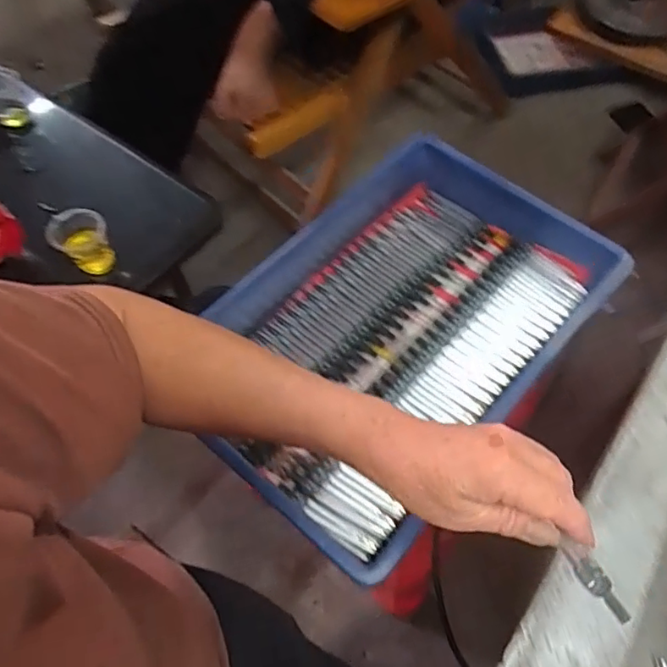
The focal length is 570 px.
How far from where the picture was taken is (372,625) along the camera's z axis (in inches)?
34.71

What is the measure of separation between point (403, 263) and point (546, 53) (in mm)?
1086

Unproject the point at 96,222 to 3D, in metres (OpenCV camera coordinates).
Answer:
(-0.232, -0.109, 0.593)

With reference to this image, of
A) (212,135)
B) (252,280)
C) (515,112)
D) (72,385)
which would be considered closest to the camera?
(72,385)

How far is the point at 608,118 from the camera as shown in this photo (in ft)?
4.60

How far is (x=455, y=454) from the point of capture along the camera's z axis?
30.1cm

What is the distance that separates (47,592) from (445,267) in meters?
0.53

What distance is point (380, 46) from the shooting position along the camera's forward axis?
101.2cm

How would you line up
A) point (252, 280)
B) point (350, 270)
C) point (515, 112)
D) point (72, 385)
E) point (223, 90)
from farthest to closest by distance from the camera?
1. point (515, 112)
2. point (223, 90)
3. point (350, 270)
4. point (252, 280)
5. point (72, 385)

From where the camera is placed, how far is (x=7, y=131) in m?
0.73

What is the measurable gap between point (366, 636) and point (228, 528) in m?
0.28

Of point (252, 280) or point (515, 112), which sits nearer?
point (252, 280)

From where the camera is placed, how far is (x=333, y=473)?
527 millimetres

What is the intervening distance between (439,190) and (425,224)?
4.8cm

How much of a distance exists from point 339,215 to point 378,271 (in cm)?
7.9

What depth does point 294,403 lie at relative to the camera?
33.3 cm

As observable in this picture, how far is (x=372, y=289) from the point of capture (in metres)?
0.63

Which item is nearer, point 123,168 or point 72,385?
point 72,385

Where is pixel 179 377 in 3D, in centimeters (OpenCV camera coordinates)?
(-8.7, 2.6, 33.5)

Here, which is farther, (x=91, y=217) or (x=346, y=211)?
(x=346, y=211)

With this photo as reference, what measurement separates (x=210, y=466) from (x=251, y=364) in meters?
0.70

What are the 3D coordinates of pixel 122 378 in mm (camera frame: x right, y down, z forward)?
(-113, 25, 319)

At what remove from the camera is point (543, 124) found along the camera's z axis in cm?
145.2
